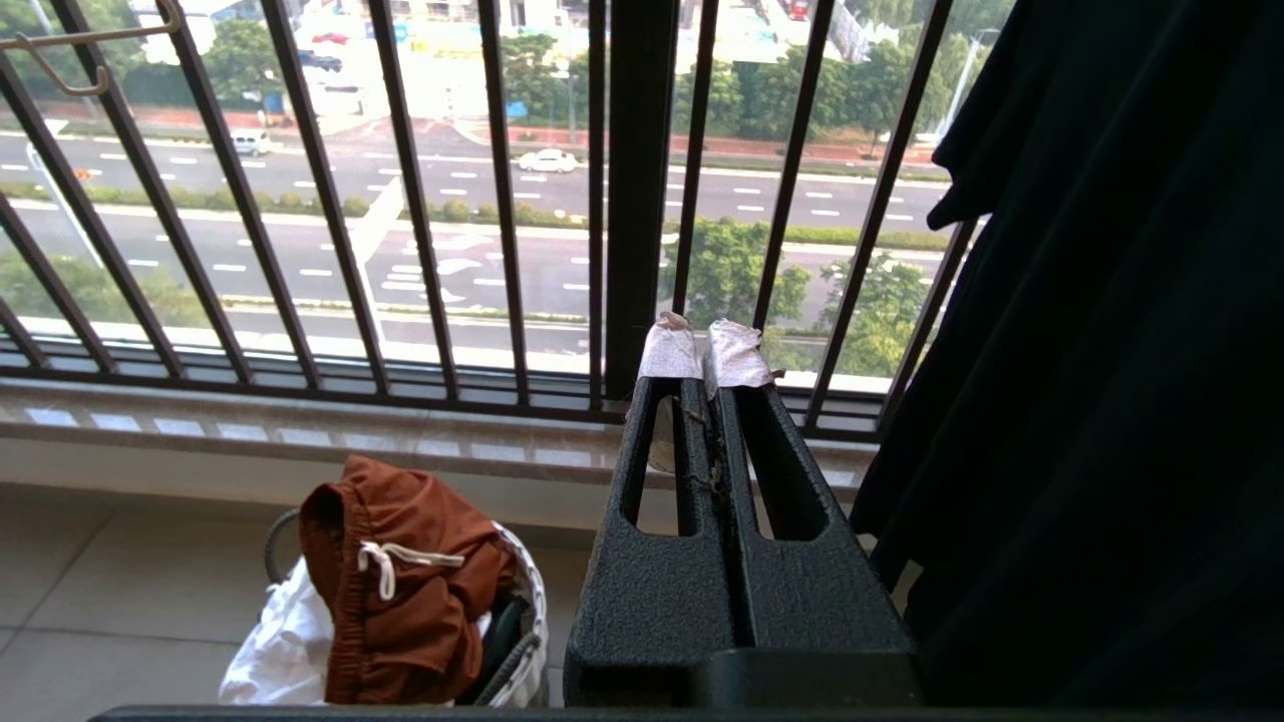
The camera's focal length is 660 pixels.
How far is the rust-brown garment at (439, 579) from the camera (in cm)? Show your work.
Real size ~ 24.5 cm
Edge pixels: (312, 579), (512, 579)
Apparent size = 512 - 312 = 200 px
Distance from the camera = focal length * real size / apparent size = 660 * 24.5 / 200 = 80.8 cm
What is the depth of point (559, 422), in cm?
121.0
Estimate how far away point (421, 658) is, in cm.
76.1
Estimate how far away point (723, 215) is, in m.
0.933
